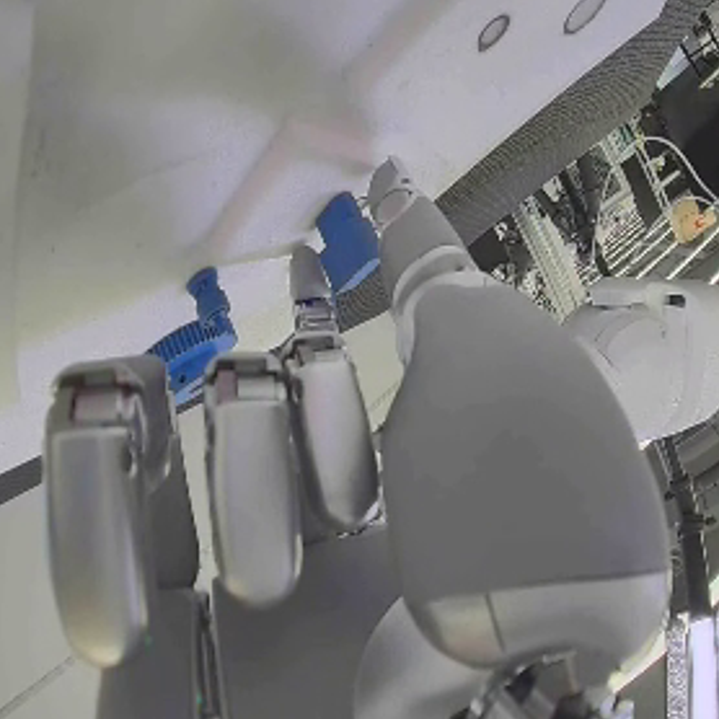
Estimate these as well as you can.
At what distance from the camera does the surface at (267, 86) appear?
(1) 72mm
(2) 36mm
1
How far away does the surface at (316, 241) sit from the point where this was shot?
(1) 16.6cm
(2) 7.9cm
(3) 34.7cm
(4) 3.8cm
1
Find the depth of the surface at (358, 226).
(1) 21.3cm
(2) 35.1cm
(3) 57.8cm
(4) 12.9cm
4
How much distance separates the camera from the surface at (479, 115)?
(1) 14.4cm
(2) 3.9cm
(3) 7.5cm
1
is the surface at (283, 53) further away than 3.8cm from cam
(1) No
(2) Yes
2
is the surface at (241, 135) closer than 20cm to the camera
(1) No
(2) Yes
2
